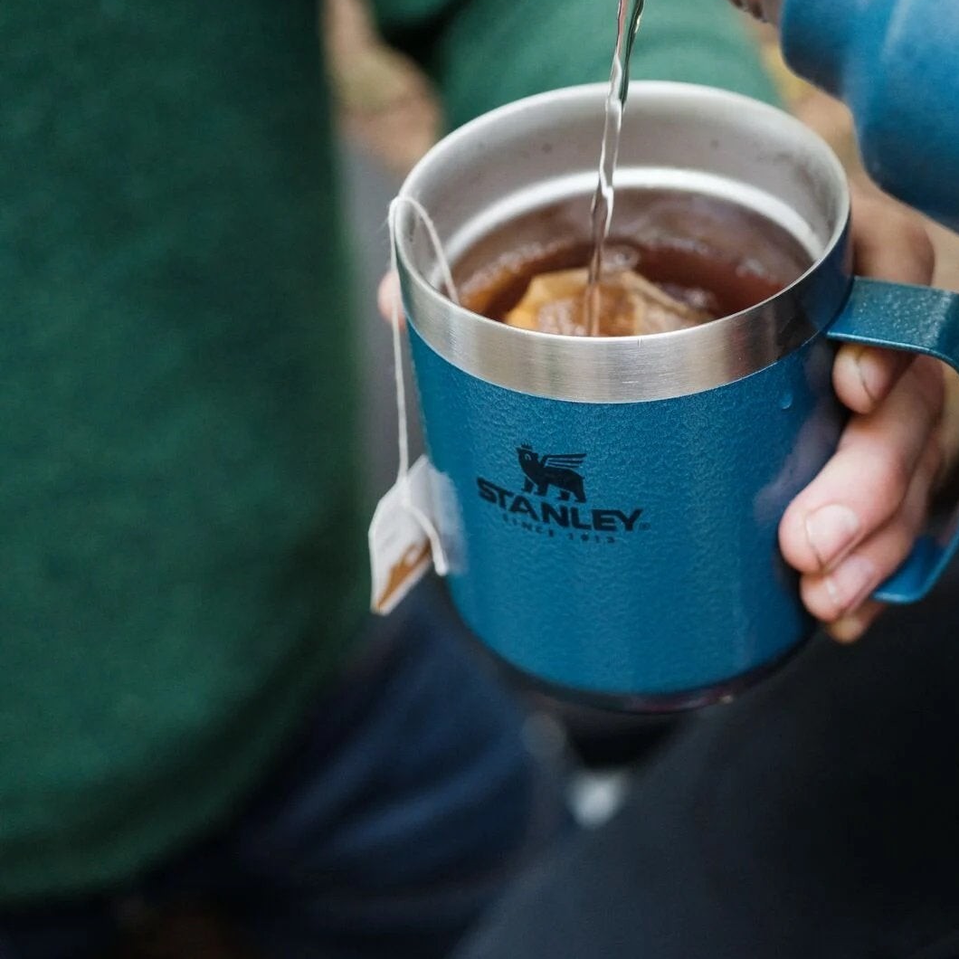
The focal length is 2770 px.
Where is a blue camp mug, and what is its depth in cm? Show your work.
Pixel: (651, 422)
Edges: (640, 705), (657, 80)
Size in pixels = sqrt((657 - 640)^2 + (705 - 80)^2) = 625 px
Actual size ≈ 12.5 cm
Distance = focal length * actual size / size in pixels = 2770 * 12.5 / 625 = 55.4 cm
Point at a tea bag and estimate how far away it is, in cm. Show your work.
Pixel: (613, 305)
Edges: (507, 312), (711, 314)
Size in pixels = sqrt((711 - 507)^2 + (314 - 312)^2) = 204 px
Actual size ≈ 4.3 cm
Distance = focal length * actual size / size in pixels = 2770 * 4.3 / 204 = 58.4 cm
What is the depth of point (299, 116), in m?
0.770
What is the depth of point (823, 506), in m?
0.561
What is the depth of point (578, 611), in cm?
56.3
